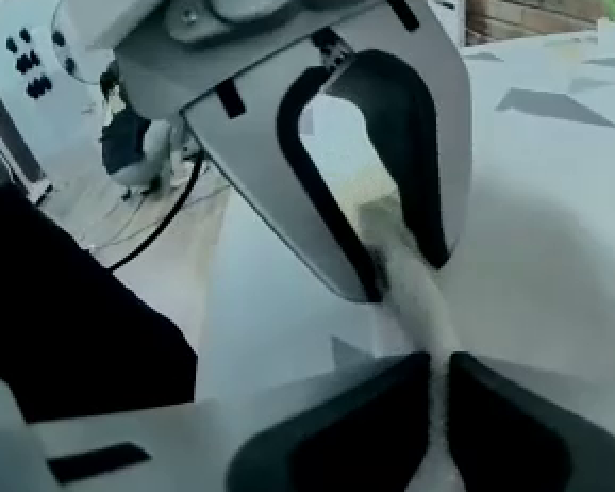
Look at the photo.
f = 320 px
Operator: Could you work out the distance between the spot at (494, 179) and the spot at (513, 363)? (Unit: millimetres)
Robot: around 125 mm
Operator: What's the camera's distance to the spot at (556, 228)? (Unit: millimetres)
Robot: around 137 mm
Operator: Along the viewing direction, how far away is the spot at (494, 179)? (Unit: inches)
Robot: around 7.2 in
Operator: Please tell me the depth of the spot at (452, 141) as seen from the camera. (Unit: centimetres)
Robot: around 11.1 cm
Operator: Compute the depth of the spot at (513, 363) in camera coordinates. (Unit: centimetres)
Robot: around 10.9 cm
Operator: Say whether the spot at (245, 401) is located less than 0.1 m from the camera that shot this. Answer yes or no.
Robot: no
